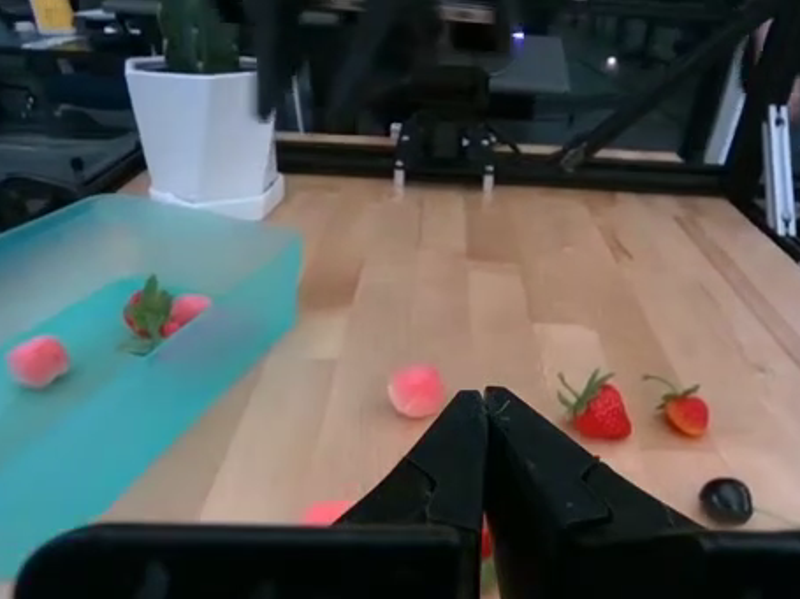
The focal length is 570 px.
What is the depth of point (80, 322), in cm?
41.6
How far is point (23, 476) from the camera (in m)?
0.231
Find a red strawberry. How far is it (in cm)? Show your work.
Location: (595, 406)
Opposite edges: (572, 415), (620, 393)
Size in pixels = sqrt((620 - 572)^2 + (415 - 393)^2) = 53 px
Physical size ≈ 3.0 cm
Depth = focal length * physical size / size in pixels = 570 * 3.0 / 53 = 32.3 cm
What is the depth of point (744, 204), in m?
0.690
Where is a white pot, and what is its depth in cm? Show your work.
Location: (204, 134)
Opposite edges: (143, 146), (273, 127)
Size in pixels = sqrt((273 - 143)^2 + (146 - 127)^2) = 131 px
Physical size ≈ 12.2 cm
Depth = focal length * physical size / size in pixels = 570 * 12.2 / 131 = 53.1 cm
